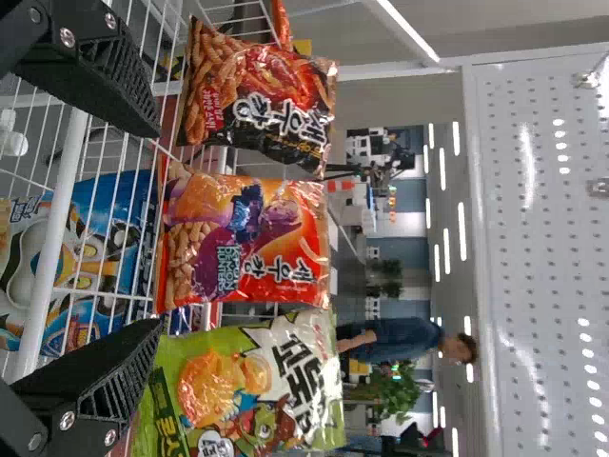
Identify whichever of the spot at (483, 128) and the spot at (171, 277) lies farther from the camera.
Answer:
The spot at (483, 128).
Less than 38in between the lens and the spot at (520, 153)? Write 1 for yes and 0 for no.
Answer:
1
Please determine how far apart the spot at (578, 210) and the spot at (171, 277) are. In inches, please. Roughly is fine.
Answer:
18in.
